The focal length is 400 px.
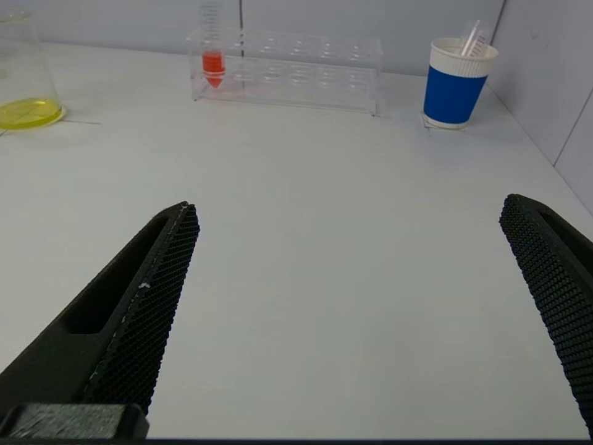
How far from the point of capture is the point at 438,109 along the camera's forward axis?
482 millimetres

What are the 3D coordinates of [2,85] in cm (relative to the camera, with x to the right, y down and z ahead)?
(-29.0, -13.5, 41.3)

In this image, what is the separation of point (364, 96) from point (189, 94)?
9.23 inches

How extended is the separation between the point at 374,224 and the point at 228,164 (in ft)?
0.524

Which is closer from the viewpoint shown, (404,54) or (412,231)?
(412,231)

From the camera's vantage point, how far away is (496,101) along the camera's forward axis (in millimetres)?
578

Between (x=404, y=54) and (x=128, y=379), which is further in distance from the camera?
(x=404, y=54)

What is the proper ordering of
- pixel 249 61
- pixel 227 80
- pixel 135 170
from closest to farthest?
1. pixel 135 170
2. pixel 227 80
3. pixel 249 61

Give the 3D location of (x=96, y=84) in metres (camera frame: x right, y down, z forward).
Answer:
(-0.265, -0.182, 0.548)

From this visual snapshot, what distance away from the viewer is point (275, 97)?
0.528 m

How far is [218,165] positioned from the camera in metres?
0.402

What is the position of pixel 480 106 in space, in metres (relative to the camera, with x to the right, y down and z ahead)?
(0.264, -0.166, 0.562)

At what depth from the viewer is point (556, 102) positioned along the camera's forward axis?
43.8cm

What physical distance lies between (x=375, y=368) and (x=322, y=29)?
560 mm

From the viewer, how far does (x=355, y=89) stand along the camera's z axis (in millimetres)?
564

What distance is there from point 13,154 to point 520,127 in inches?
22.83

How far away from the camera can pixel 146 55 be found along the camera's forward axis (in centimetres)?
65.0

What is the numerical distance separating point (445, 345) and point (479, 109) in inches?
16.40

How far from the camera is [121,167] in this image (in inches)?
15.45

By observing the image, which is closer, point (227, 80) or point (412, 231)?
point (412, 231)

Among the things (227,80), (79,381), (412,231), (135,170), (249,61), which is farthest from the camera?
(249,61)

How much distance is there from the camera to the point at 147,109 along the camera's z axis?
49.7cm

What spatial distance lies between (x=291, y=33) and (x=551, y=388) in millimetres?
599
